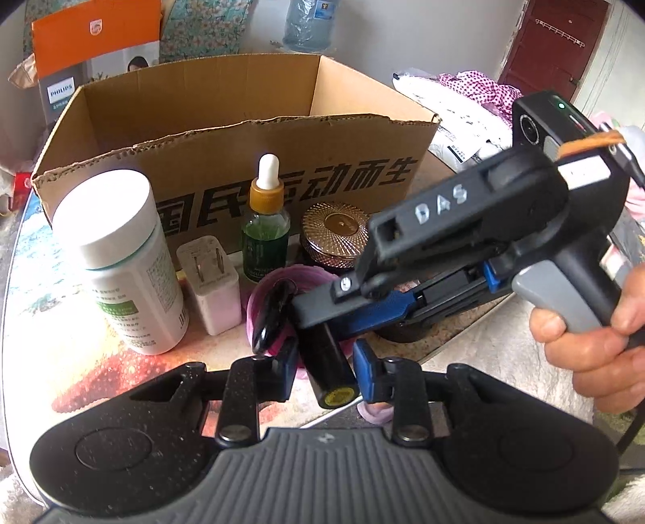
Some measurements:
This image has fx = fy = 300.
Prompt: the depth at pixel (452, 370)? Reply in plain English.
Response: It's 92 millimeters away.

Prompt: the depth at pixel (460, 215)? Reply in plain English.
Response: It's 92 millimeters away.

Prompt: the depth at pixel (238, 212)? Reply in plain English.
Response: It's 206 millimeters away.

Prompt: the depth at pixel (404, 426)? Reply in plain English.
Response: It's 62 millimeters away.

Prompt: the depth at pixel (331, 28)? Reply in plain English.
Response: It's 1229 millimeters away.

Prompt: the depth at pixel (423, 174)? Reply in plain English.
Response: It's 391 millimeters away.

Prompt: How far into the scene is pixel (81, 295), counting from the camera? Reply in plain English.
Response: Somewhere near 185 millimeters.

